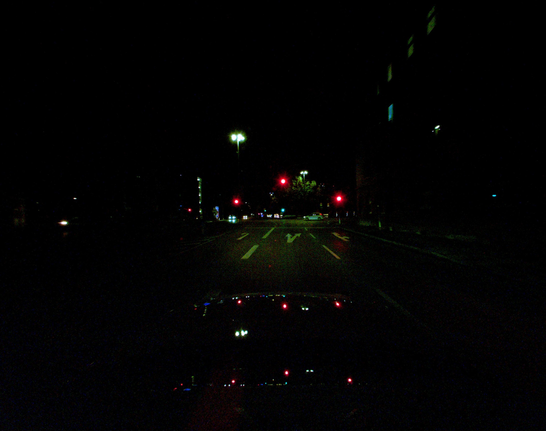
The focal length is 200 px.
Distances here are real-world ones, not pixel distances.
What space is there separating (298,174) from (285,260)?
53111 mm

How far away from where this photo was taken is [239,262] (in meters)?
6.65

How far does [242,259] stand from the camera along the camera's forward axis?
7043mm

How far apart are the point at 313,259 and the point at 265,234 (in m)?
9.01

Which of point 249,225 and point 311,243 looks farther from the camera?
point 249,225

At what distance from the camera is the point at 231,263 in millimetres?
6536

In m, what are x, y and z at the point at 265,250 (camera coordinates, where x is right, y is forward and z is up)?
(-0.47, 8.75, -1.55)

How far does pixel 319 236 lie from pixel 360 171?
10.5 metres

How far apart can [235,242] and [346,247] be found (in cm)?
581

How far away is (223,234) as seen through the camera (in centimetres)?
1464

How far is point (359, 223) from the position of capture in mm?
21106

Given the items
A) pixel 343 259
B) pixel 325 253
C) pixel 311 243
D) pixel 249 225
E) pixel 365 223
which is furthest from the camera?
pixel 249 225

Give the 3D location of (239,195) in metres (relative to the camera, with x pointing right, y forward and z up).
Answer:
(-5.53, 29.92, 2.74)

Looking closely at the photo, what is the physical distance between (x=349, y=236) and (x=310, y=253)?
6236 millimetres

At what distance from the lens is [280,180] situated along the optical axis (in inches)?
1119

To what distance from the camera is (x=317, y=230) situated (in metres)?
18.3

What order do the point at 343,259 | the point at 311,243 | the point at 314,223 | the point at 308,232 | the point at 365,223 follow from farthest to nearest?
1. the point at 314,223
2. the point at 365,223
3. the point at 308,232
4. the point at 311,243
5. the point at 343,259

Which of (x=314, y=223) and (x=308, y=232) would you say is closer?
(x=308, y=232)

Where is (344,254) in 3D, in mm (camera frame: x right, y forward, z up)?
(2523, 7618, -1489)

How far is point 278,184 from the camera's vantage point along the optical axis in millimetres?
28524

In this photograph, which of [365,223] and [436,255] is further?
[365,223]

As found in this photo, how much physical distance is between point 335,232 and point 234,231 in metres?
8.59

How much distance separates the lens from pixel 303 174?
181 ft
